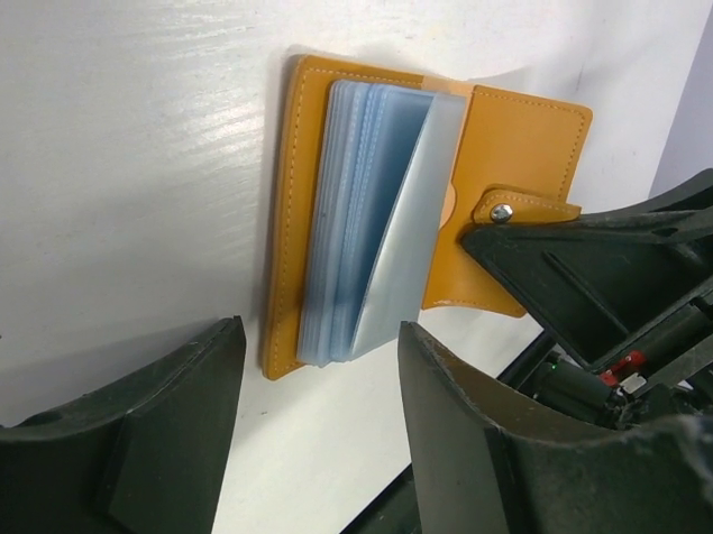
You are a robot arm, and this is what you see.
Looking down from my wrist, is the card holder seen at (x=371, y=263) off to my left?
nope

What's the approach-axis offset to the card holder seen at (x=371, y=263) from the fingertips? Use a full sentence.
In the gripper's forward direction, the gap from the tips to the card holder seen at (x=371, y=263) measures 2.3 cm.

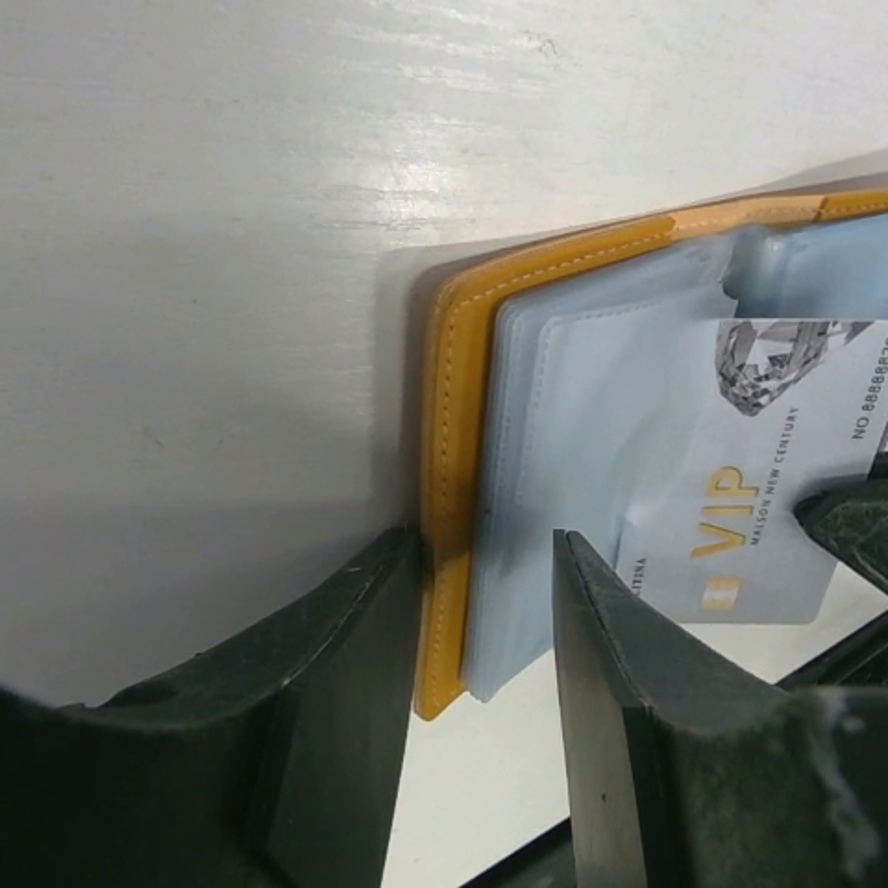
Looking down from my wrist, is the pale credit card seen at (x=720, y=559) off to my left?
nope

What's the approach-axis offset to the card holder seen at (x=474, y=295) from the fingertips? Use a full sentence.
In the gripper's forward direction, the gap from the tips to the card holder seen at (x=474, y=295) measures 1.5 cm.

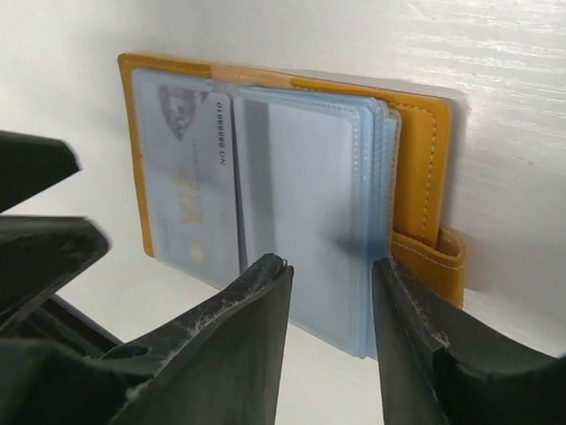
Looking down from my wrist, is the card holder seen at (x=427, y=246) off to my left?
nope

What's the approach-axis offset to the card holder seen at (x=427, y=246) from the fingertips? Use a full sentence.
In the gripper's forward direction, the gap from the tips to the card holder seen at (x=427, y=246) measures 0.7 cm.

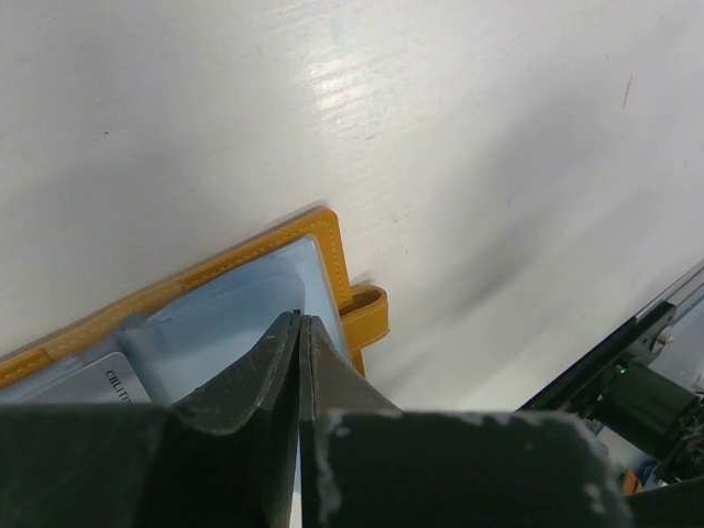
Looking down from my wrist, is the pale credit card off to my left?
yep

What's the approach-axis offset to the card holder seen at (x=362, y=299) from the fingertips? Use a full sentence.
In the gripper's forward direction, the gap from the tips to the card holder seen at (x=362, y=299) measures 3.4 cm.

